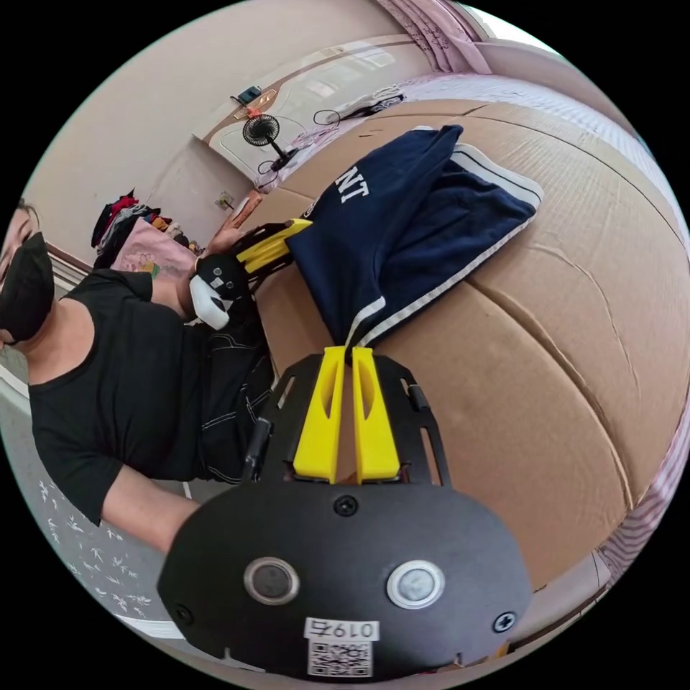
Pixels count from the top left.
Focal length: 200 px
Let me know the depth of the spot at pixel [223, 432]. A rough figure will do.
About 16 in.

Let me know the depth of the spot at pixel [488, 405]. A rough figure will do.
About 7 in.

Let me know the depth of the spot at pixel [494, 356]. A rough figure will do.
About 8 in.

Let me know the depth of the spot at pixel [431, 284]. A rough figure will do.
About 9 in.

Let me know the depth of the spot at pixel [491, 227]. A rough figure will do.
About 8 in.

